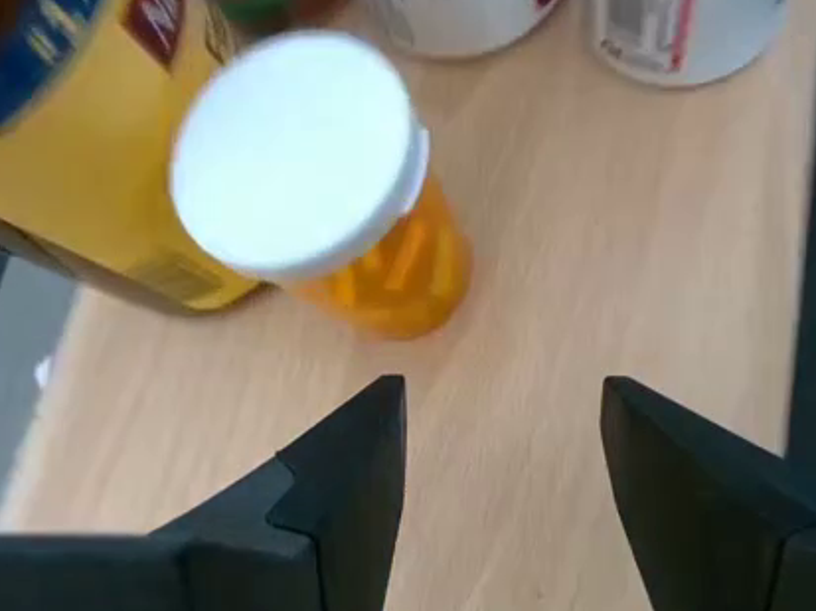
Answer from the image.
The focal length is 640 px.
Query: In a horizontally flipped copy of this photo, which side of the yellow-labelled amber jar seen at [28, 119] would the small orange white-capped bottle seen at [328, 190] be on: left or right?
Result: Left
Query: Suppose the camera were aimed squarely at the small orange white-capped bottle seen at [328, 190]. Which way, left or right, should it pan to center the yellow-labelled amber jar seen at [28, 119]?
Result: Left
